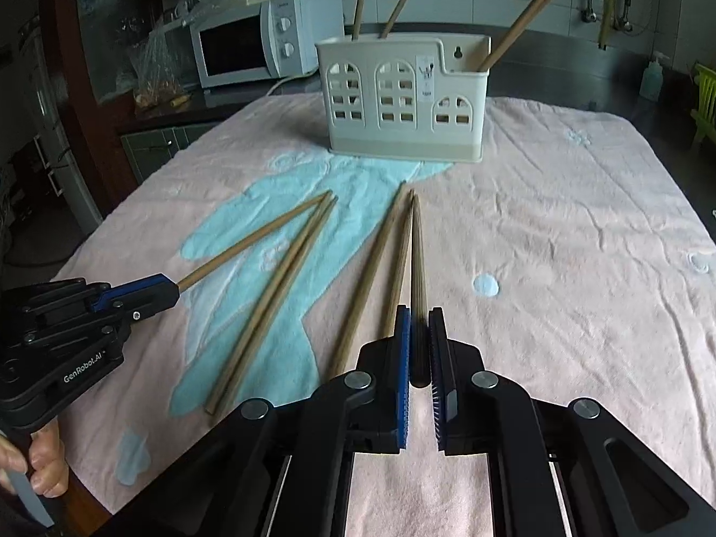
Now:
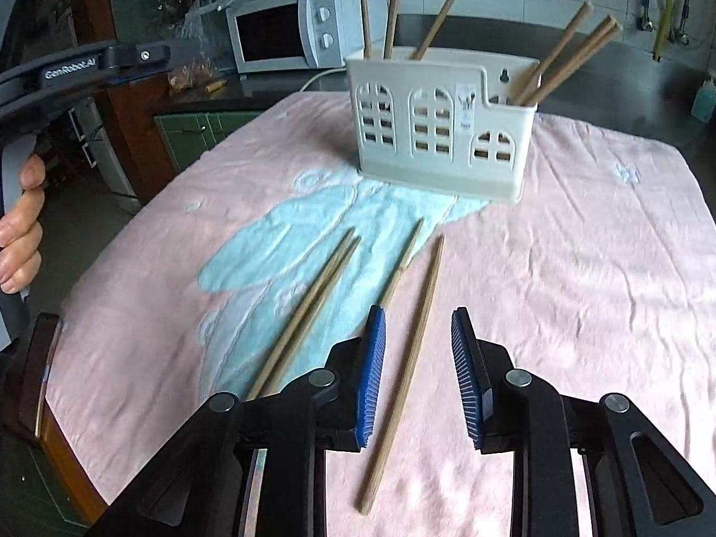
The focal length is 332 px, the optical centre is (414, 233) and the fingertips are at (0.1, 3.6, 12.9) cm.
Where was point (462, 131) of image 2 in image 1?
[424, 99]
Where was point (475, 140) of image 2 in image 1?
[436, 106]
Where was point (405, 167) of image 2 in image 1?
[373, 140]
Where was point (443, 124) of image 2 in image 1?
[407, 94]
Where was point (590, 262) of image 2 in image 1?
[553, 201]
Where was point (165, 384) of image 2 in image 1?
[149, 349]
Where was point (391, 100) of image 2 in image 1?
[359, 77]
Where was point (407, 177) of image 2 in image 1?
[376, 149]
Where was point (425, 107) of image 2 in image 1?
[390, 81]
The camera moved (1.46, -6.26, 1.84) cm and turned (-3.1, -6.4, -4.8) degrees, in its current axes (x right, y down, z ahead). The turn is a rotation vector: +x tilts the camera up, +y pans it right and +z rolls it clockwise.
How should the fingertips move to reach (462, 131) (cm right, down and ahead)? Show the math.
In image 1: (424, 99)
Lens distortion: too large to triangulate
Estimated depth ≈ 31.0 cm
Right of the camera ≈ 4.6 cm
Down from the camera ≈ -9.9 cm
From the fingertips = (right, down, depth) - fingertips = (4.6, -9.9, 31.0) - (0.1, 3.6, 12.9) = (4.5, -13.5, 18.1) cm
Between the fingers? no
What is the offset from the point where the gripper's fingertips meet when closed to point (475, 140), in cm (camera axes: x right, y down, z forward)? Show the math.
In image 1: (436, 106)
Lens distortion: too large to triangulate
Estimated depth ≈ 31.2 cm
Right of the camera ≈ 5.9 cm
Down from the camera ≈ -9.0 cm
From the fingertips = (right, down, depth) - fingertips = (5.9, -9.0, 31.2) - (0.1, 3.6, 12.9) = (5.8, -12.6, 18.3) cm
Between the fingers? no
